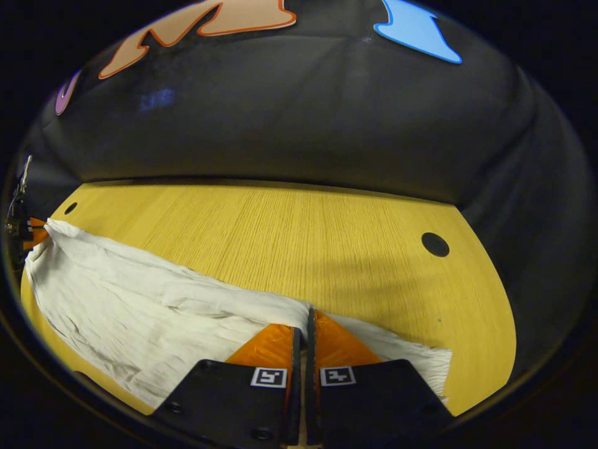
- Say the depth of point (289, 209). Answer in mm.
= 317
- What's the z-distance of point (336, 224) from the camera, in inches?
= 11.6
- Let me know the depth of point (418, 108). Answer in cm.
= 21.2
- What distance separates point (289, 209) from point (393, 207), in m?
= 0.195
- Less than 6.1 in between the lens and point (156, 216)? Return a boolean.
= False
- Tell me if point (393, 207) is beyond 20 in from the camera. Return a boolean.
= False
